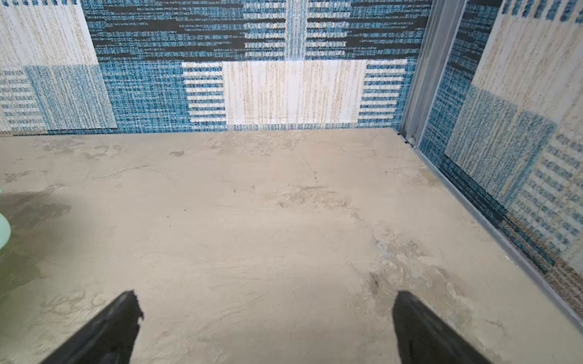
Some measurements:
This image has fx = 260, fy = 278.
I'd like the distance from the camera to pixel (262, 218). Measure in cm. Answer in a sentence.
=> It's about 30.1 cm away.
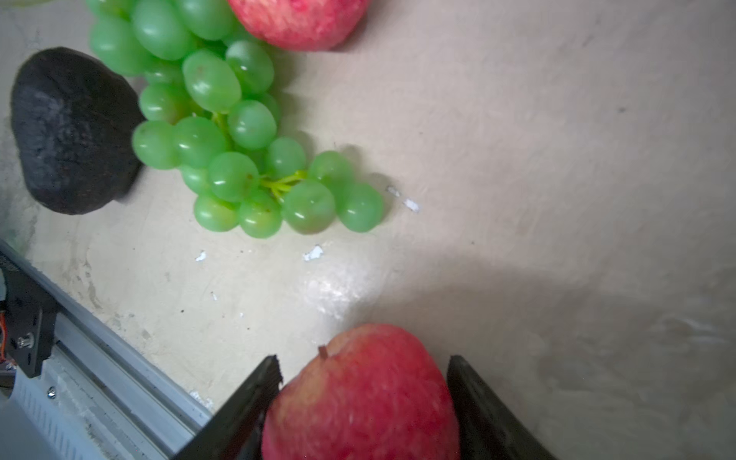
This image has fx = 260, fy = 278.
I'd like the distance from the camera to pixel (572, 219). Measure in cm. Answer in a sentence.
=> It's about 8.7 cm away.
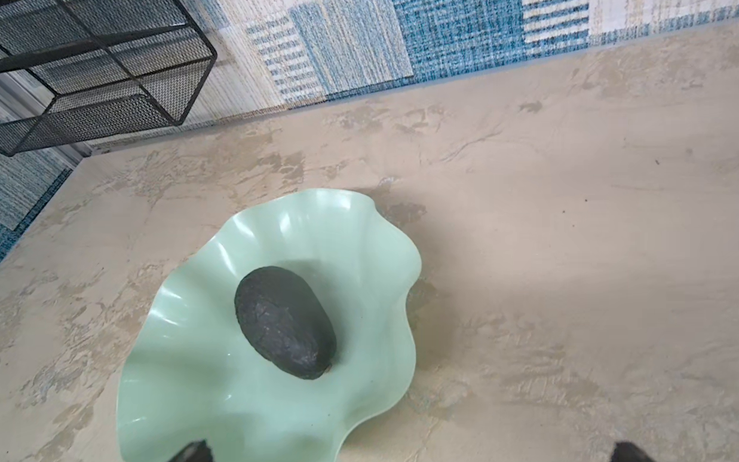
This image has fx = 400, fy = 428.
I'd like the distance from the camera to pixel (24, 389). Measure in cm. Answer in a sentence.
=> It's about 44.6 cm away.
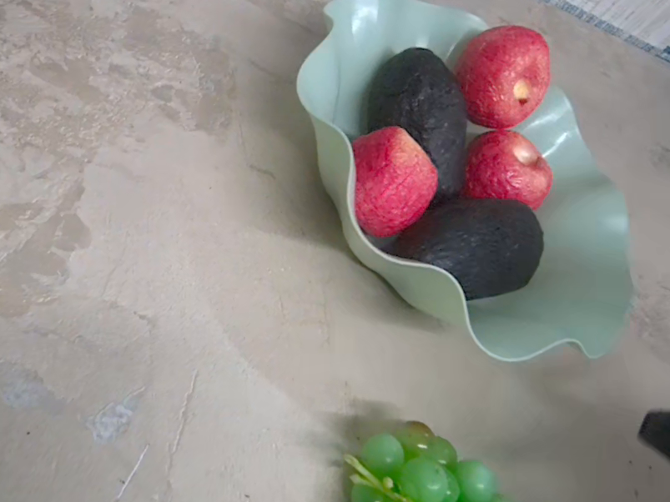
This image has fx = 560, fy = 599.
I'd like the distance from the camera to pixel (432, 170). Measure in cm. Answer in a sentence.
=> It's about 32.3 cm away.
